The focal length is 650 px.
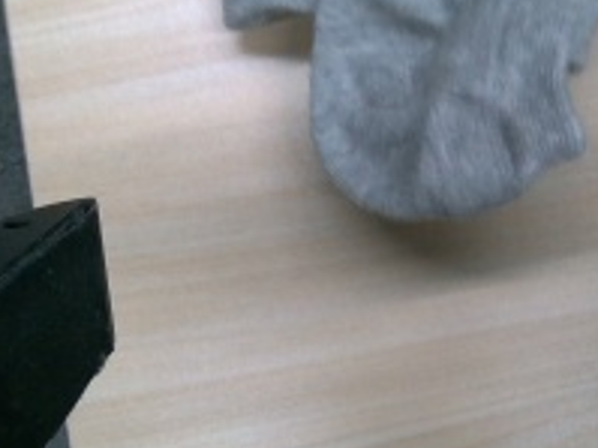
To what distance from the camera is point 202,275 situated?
0.574ft

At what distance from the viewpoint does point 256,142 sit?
17.5 cm

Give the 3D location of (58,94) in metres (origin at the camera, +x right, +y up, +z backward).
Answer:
(-0.063, 0.035, -0.183)

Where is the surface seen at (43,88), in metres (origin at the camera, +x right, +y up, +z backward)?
(-0.067, 0.036, -0.184)

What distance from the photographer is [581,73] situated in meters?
0.164

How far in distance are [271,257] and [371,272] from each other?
0.026 metres

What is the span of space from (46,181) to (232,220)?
0.167 ft

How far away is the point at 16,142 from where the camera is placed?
2.858 feet

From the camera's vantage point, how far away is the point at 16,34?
186 millimetres

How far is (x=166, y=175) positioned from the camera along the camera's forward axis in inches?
7.00

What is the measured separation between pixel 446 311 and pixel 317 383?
0.038 metres

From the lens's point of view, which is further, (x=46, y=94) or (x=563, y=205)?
(x=46, y=94)

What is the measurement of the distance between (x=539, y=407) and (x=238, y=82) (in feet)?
0.379

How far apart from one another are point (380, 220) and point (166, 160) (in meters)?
0.059

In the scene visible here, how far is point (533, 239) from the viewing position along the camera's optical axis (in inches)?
6.43

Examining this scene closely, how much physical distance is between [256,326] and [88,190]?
2.25 inches

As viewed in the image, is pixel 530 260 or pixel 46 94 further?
pixel 46 94

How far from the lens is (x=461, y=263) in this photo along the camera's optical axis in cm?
16.6

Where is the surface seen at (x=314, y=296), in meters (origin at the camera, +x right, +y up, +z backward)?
(0.004, -0.019, -0.170)

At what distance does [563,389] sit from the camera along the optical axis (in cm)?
16.0
